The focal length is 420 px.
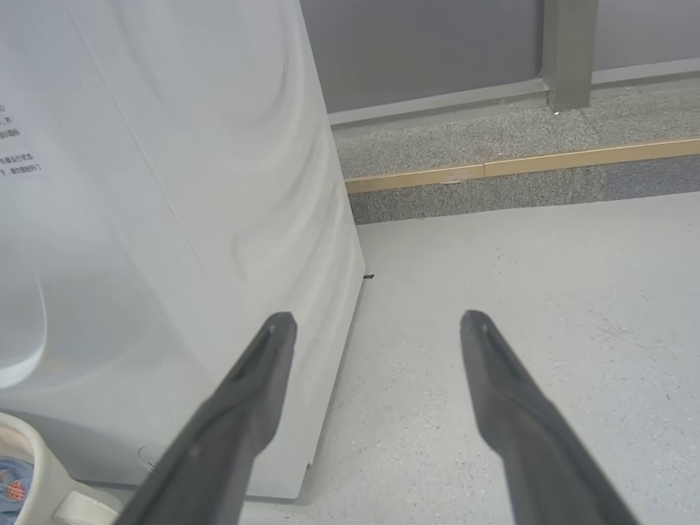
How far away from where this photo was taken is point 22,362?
15.82 inches

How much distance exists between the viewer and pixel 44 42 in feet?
0.724

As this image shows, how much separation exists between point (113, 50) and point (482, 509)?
0.516m

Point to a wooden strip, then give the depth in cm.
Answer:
[604, 155], 79.1 cm

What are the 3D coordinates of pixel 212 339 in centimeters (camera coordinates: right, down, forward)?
(-10.9, 6.1, 34.3)

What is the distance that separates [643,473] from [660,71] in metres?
0.946

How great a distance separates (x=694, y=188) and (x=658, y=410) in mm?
552

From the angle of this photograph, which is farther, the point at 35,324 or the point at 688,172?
the point at 688,172

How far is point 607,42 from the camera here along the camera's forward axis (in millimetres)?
944

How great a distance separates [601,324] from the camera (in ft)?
1.938

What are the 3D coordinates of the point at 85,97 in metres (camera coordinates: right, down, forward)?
(-0.150, -0.093, 0.244)

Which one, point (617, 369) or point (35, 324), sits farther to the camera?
point (617, 369)

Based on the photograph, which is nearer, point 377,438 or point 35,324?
point 35,324

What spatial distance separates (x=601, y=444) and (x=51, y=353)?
1.828 ft

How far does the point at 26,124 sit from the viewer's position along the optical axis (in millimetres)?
225

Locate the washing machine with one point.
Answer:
(175,168)

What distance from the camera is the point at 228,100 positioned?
0.383 metres

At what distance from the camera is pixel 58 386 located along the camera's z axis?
1.291 ft

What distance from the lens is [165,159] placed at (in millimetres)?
304
